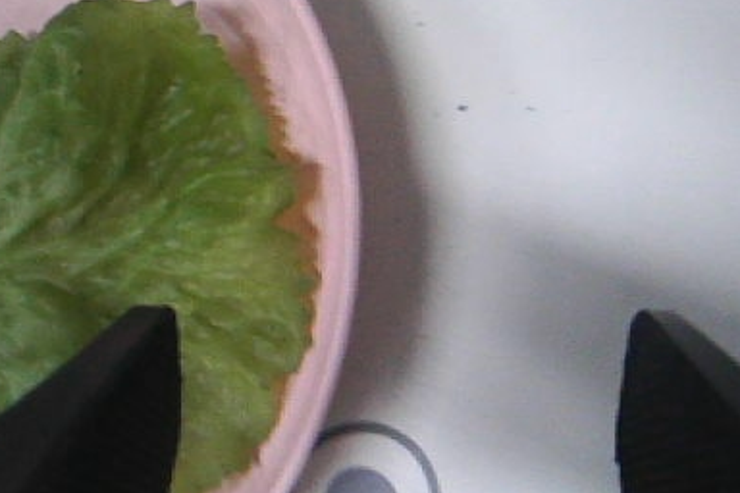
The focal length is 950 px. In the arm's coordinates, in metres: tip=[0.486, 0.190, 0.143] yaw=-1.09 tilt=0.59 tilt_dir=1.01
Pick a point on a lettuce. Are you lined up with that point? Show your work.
Lettuce: at (83, 172)
Spot straight below the gripper: (526, 336)
Offset right in the picture ~ -0.093 m
Offset up in the picture ~ 0.034 m
Picture right, in the arm's axes = (cos(yaw), sin(yaw)) = (cos(-1.09), sin(-1.09)) = (0.462, -0.887)
Picture up, in the arm's axes = (-sin(yaw), cos(yaw)) = (0.887, 0.462)
Move = offset right * picture right + offset up * picture up = -0.093 * (0.462, -0.887) + 0.034 * (0.887, 0.462) = (-0.013, 0.098) m
Goal = tip + move = (0.486, 0.190) + (-0.013, 0.098) = (0.473, 0.288) m
Length of the move = sqrt((-0.013)**2 + 0.098**2) = 0.099 m
Lined up (within 0.02 m)? 0.099 >= 0.02, so no
